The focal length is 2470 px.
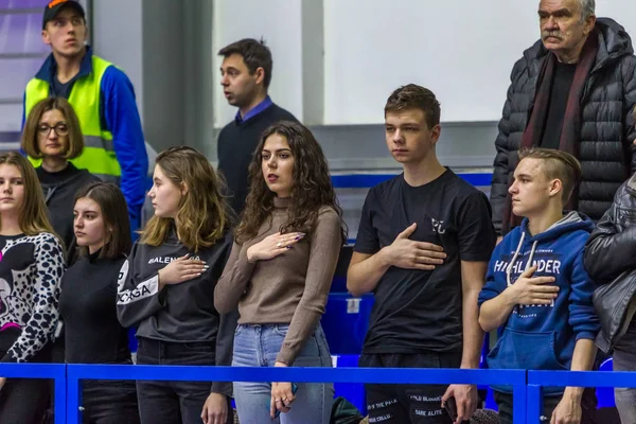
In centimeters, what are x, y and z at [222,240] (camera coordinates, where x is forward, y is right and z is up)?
(1001, -39, -11)

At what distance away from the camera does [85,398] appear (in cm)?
900

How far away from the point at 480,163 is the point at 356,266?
530 centimetres

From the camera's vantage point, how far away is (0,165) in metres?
11.2

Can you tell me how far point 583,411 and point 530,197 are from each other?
120 centimetres

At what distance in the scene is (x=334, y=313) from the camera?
11734mm

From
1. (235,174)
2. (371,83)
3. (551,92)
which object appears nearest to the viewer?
(551,92)

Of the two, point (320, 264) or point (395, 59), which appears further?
point (395, 59)

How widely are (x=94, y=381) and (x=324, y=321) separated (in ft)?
9.42

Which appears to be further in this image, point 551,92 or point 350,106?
point 350,106

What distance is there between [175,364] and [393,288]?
3.13 ft

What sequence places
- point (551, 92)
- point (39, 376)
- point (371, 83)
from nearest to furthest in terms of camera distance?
point (39, 376), point (551, 92), point (371, 83)

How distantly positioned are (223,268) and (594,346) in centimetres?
198

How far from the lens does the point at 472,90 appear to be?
50.5ft

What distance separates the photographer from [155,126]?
633 inches

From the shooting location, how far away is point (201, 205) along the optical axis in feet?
33.0

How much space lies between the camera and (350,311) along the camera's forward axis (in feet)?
38.3

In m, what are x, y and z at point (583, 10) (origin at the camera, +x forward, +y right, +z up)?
(10.37, 1.11, 0.85)

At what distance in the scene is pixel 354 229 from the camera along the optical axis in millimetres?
15156

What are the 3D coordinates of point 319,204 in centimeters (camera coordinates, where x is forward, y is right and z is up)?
(952, 1, 3)

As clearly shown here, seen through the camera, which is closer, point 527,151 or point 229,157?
point 527,151

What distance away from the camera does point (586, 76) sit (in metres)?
10.3

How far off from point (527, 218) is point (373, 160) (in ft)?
20.7
